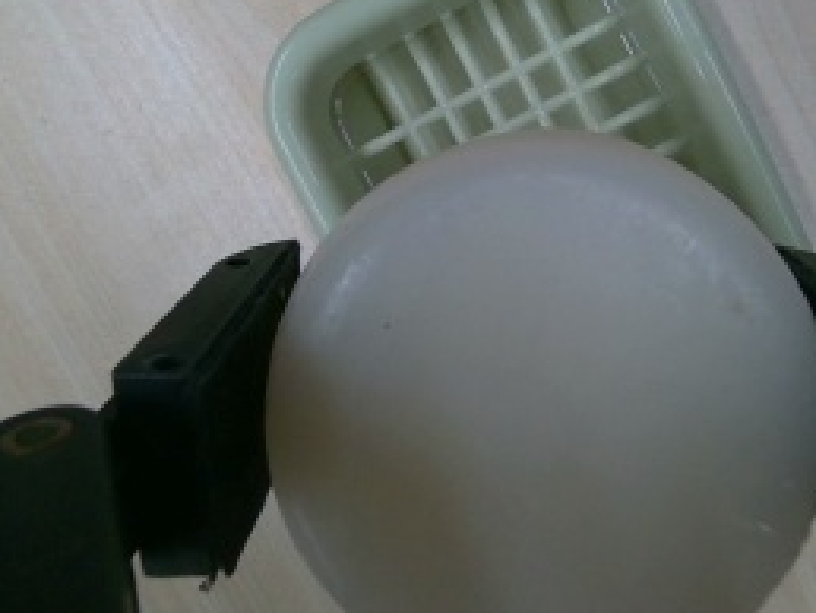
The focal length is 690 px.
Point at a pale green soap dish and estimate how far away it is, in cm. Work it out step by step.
Pixel: (529, 30)
Endpoints: (280, 56), (723, 65)
Span in the image = √((723 - 280)² + (65 - 56)²) = 443 px
Real span ≈ 8.5 cm
Depth = focal length · real span / span in the image = 690 · 8.5 / 443 = 13.2 cm
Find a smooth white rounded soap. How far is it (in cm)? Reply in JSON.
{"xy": [551, 402], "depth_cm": 7.2}
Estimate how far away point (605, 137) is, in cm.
7.6
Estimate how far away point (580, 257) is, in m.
0.071
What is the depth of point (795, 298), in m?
0.074
